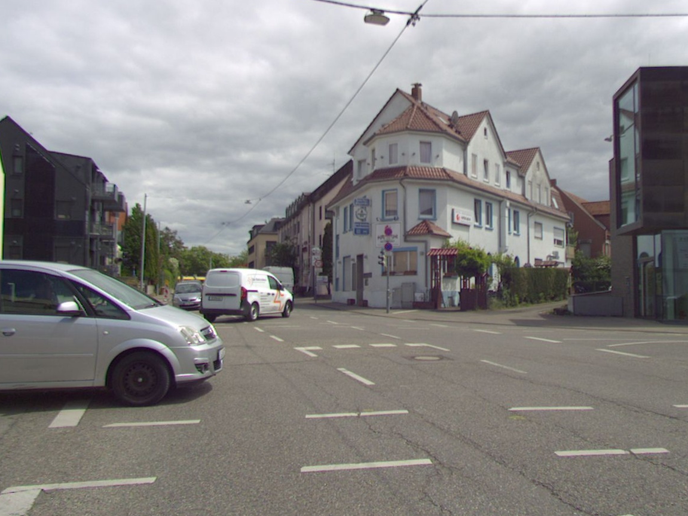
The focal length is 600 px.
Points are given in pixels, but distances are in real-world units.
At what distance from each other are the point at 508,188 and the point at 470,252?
571 inches

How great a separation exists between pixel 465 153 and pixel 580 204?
37.6 m

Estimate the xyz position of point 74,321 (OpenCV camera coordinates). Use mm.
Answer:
(-2872, 666, 6721)

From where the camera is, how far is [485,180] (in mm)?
39304

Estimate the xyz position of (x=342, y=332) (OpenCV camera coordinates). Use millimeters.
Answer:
(8, 1974, 16251)

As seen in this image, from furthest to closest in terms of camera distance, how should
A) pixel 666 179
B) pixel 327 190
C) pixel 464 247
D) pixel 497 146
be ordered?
pixel 327 190 > pixel 497 146 > pixel 464 247 > pixel 666 179

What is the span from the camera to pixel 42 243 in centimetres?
4227

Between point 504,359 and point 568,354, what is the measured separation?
75.2 inches

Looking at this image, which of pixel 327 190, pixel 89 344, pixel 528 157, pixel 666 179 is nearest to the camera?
pixel 89 344

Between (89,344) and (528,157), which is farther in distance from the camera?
(528,157)

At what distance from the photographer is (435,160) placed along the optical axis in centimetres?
3501

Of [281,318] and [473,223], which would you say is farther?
[473,223]

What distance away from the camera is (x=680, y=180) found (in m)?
21.7

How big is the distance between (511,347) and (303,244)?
181 feet

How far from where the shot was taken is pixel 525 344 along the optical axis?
43.7ft

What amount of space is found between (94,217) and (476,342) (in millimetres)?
40244

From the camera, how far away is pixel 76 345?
6670mm

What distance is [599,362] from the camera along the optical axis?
10170mm

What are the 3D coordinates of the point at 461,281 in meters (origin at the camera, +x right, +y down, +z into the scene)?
(7.25, 1.39, 35.80)

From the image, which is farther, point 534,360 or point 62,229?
point 62,229

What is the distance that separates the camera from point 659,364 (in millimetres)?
9789

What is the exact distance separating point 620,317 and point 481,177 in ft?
48.9

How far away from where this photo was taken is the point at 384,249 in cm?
3500
